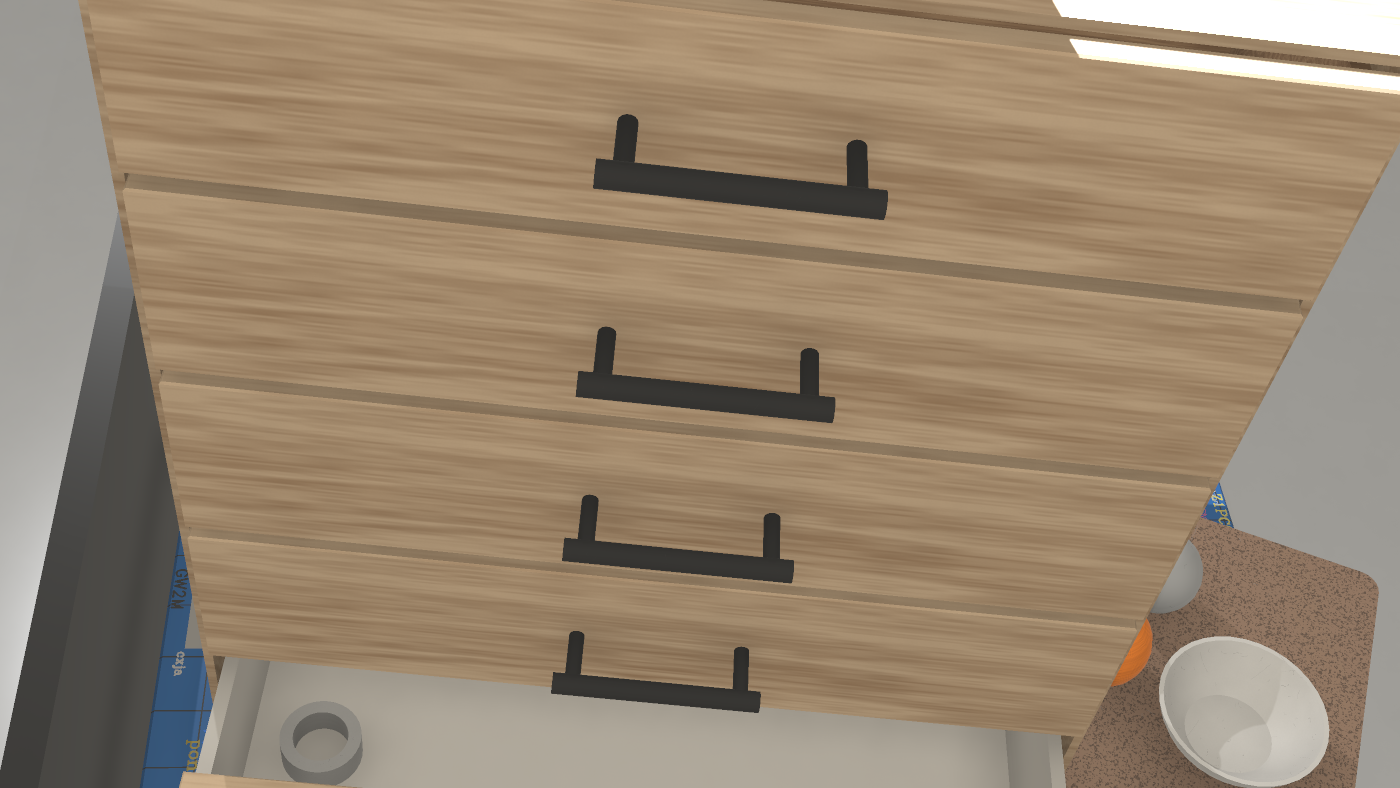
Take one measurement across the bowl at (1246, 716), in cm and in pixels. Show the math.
True size ≈ 10.6 cm
Edges: (1179, 649), (1305, 775)
Size in the image = sqrt((1305 - 1179)^2 + (775 - 649)^2) = 178 px
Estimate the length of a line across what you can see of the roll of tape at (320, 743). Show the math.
True size ≈ 4.6 cm
Edges: (280, 743), (361, 743)
Size in the image = 361 - 280 = 81 px
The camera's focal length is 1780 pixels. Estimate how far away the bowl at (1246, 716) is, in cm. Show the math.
Depth = focal length * true size / size in the image = 1780 * 10.6 / 178 = 106.0 cm
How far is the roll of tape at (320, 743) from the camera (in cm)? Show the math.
Depth = focal length * true size / size in the image = 1780 * 4.6 / 81 = 101.1 cm
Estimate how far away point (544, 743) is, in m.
1.07
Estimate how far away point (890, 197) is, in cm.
68.7
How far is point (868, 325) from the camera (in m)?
0.74
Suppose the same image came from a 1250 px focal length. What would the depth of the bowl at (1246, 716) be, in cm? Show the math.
Depth = focal length * true size / size in the image = 1250 * 10.6 / 178 = 74.4 cm
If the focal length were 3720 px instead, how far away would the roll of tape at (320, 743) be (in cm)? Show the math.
Depth = focal length * true size / size in the image = 3720 * 4.6 / 81 = 211.3 cm
